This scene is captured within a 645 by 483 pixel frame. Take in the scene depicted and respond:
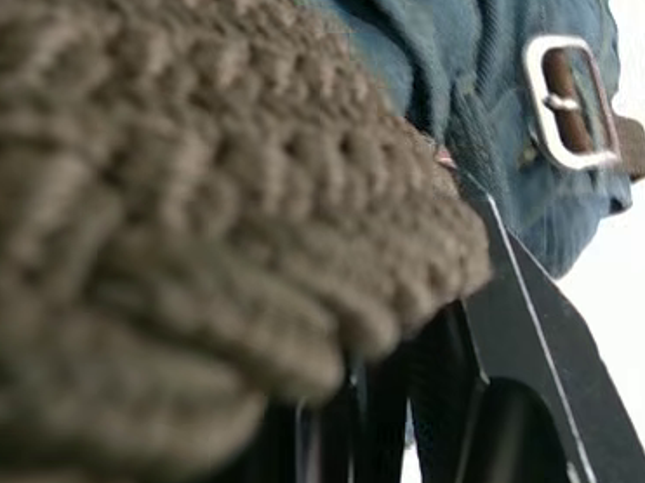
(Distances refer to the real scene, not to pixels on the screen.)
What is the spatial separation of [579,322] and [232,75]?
0.041 metres

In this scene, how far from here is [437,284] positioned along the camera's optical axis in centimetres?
6.4

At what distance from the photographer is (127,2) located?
60 millimetres

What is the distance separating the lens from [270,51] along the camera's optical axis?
2.60 inches

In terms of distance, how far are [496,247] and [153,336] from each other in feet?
0.124

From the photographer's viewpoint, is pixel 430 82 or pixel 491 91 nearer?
pixel 430 82

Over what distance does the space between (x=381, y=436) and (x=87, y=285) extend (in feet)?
0.119

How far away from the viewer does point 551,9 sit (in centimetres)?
18.7

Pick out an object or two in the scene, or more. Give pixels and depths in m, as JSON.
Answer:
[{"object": "weave", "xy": [61, 188], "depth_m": 0.051}]

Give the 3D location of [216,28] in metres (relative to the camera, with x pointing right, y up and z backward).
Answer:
(-0.010, 0.020, -0.064)

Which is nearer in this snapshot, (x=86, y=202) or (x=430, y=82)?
(x=86, y=202)

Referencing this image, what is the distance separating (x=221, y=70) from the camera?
0.061 meters

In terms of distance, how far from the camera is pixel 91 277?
0.051 meters

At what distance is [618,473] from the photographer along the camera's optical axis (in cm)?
5.8

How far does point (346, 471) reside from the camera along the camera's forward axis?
6.6 centimetres

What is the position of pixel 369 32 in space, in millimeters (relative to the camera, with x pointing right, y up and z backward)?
(8, 36, -116)

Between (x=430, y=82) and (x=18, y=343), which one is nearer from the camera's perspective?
(x=18, y=343)
